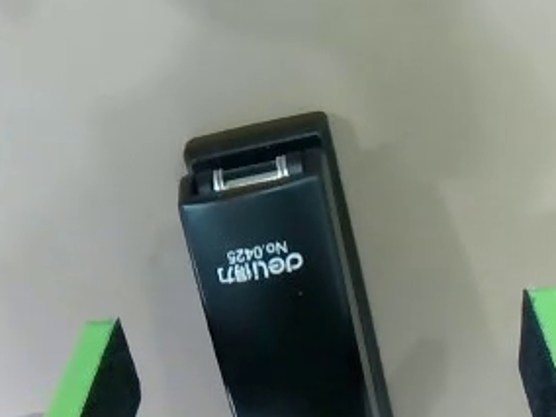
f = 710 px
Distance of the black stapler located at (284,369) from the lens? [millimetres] Around 138 mm.
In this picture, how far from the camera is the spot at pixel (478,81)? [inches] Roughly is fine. Around 6 in.
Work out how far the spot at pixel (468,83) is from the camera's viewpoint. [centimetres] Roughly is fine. Around 15 cm.
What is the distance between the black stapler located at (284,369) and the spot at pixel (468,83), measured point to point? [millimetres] Around 74 mm.
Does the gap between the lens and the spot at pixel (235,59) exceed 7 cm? Yes.
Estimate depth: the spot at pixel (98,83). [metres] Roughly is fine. Around 0.16 m.
